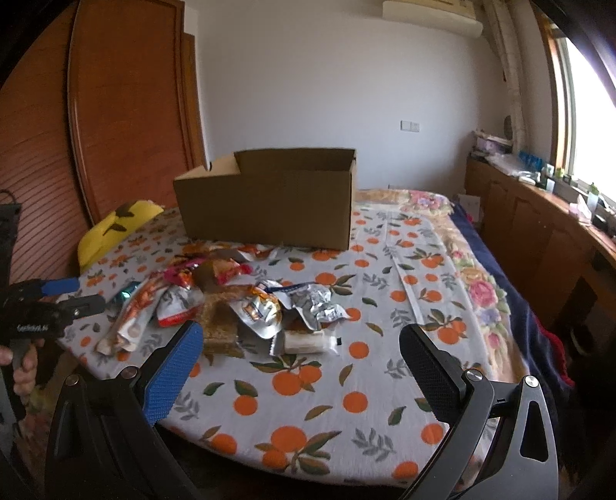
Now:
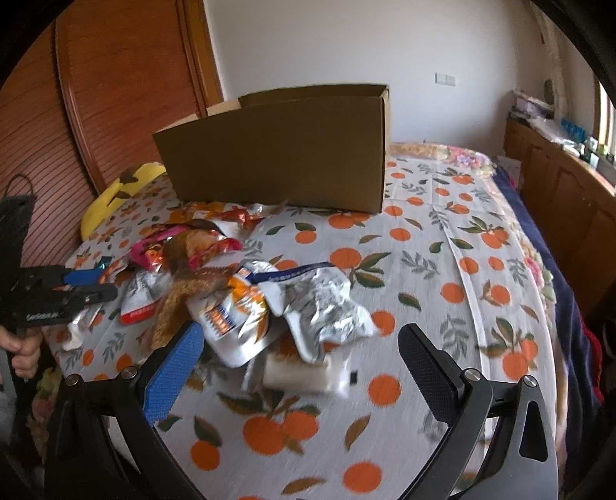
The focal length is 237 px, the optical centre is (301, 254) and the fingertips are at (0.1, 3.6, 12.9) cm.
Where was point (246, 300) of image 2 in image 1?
[268, 301]
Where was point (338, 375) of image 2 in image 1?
[330, 340]
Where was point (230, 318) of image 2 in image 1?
[258, 311]
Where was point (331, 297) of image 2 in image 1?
[320, 298]
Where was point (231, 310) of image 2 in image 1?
[259, 307]
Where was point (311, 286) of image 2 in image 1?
[307, 292]
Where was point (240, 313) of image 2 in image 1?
[265, 308]
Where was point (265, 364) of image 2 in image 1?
[284, 337]
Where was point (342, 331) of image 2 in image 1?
[329, 316]
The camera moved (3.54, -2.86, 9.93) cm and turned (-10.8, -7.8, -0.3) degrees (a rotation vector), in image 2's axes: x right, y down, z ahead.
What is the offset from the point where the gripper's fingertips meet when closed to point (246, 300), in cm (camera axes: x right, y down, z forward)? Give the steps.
In image 1: (268, 301)
Lens distortion: small
Without the rotation = (268, 301) rotated by (10.8, 7.8, 0.3) degrees = (301, 255)
Disparity in x = 301 - 246 = 55 px
Pixels from centre = 301 - 301 = 0 px
Depth = (focal length × move right - pixels from centre × move ahead) / disparity = (237 × 3.54 - 0 × 9.93) / 55 = (838.98 - 0) / 55 = 838.98 / 55 = 15.3 cm
Right of the camera ≈ -3.7 cm
Down from the camera ≈ 3.1 cm
From the fingertips = (right, down, depth) - fingertips = (-3.7, 3.1, 15.3) - (0.1, 3.6, 12.9) = (-3.8, -0.5, 2.4) cm
Between the fingers? no
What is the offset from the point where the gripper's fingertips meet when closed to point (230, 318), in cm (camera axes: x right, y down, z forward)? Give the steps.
In image 1: (258, 311)
Lens distortion: small
Without the rotation = (258, 311) rotated by (10.8, 7.8, 0.3) degrees = (291, 265)
Disparity in x = 291 - 230 = 61 px
Pixels from centre = 291 - 301 = -10 px
Depth = (focal length × move right - pixels from centre × move ahead) / disparity = (237 × 3.54 - (-10) × 9.93) / 61 = (838.98 - (-99.3)) / 61 = 938.28 / 61 = 15.4 cm
Right of the camera ≈ -4.9 cm
Down from the camera ≈ 4.4 cm
From the fingertips = (right, down, depth) - fingertips = (-4.9, 4.4, 15.4) - (0.1, 3.6, 12.9) = (-5.0, 0.8, 2.5) cm
Between the fingers? no
